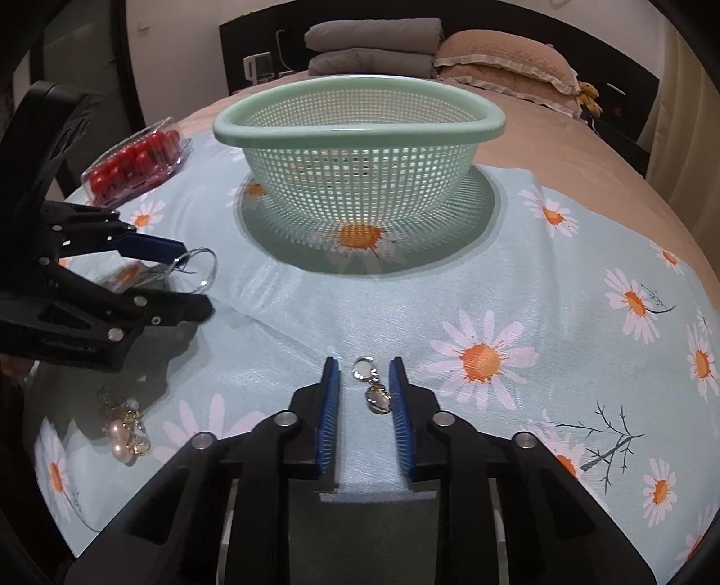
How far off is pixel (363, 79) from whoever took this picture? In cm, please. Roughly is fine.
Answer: 22
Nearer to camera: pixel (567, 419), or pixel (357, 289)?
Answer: pixel (567, 419)
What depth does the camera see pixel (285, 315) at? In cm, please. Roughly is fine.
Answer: 13
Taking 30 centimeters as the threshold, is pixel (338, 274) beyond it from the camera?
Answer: No.
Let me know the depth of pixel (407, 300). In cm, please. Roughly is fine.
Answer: 14
